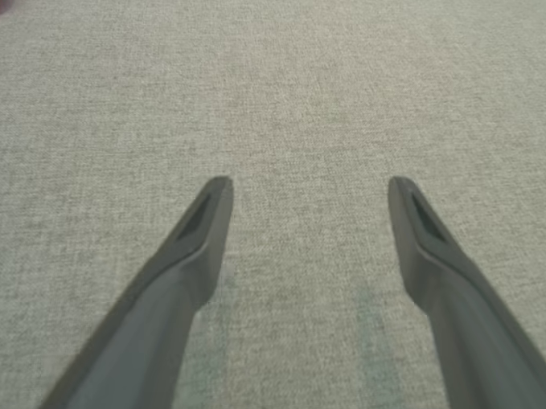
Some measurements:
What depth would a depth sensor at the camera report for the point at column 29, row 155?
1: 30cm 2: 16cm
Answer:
2
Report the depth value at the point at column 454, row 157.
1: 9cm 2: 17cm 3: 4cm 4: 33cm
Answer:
2
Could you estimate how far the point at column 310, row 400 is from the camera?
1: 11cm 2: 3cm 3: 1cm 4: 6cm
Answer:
1
